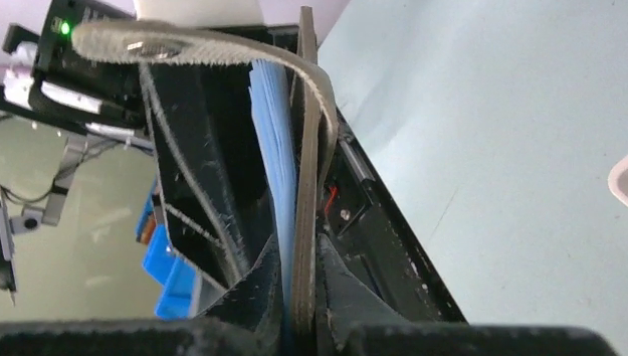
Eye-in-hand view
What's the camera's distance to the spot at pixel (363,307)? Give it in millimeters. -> 82 millimeters
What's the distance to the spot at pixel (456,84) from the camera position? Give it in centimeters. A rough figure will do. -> 50 centimeters
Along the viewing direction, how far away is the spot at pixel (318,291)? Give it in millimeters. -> 94 millimeters
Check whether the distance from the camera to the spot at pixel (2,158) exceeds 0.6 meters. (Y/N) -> Y
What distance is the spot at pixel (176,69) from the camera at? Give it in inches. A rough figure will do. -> 7 inches
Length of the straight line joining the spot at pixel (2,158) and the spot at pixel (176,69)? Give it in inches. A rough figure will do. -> 34 inches
